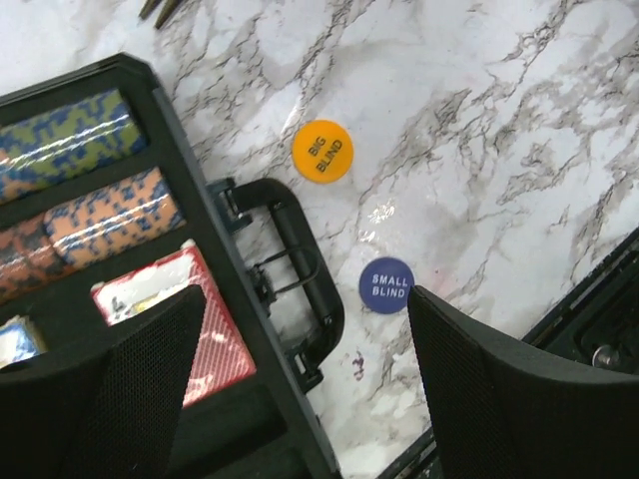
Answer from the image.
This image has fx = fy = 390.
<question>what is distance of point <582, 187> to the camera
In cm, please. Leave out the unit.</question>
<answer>36.0</answer>
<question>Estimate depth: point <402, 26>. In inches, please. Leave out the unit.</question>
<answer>12.4</answer>
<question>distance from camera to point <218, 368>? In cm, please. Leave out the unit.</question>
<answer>24.7</answer>
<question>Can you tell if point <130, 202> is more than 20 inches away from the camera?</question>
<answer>no</answer>
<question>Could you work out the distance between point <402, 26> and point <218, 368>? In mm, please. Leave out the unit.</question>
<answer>296</answer>
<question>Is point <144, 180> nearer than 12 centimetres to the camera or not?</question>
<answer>no</answer>
